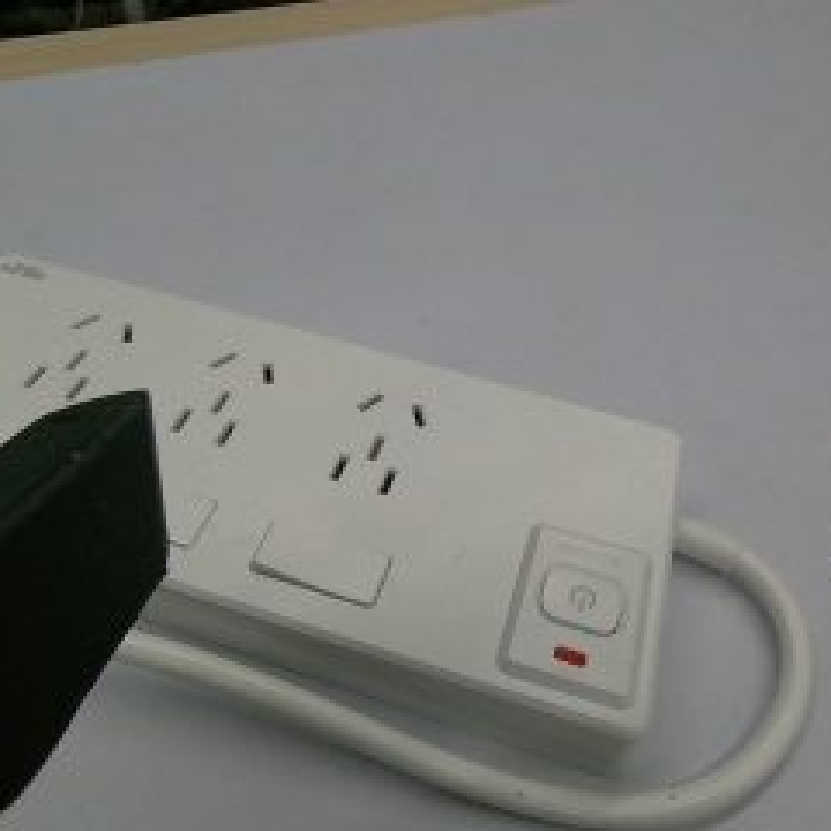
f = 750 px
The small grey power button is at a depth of 16.5 centimeters.
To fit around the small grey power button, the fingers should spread 1.8 centimeters.
